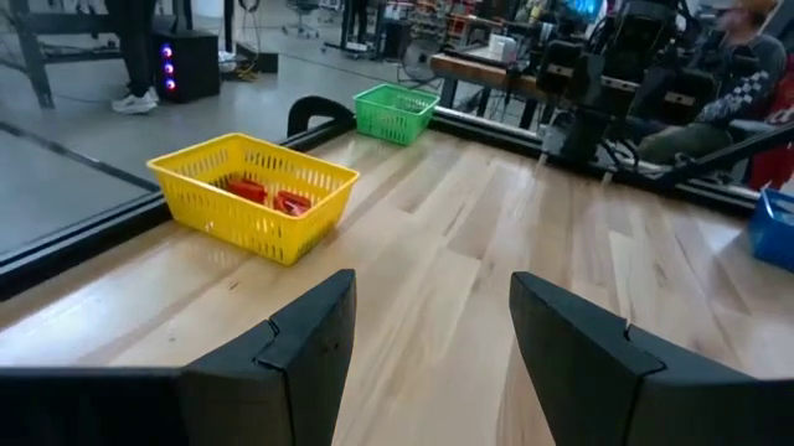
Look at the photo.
Not the length, the width: how wide is the yellow basket seen at (230,156)? Use a full sentence. Side to side, the width of the yellow basket seen at (230,156) is about 6.3 in.
Camera distance of the yellow basket seen at (230,156)? Use a full sentence. The camera sees the yellow basket seen at (230,156) at a depth of 16.6 in.
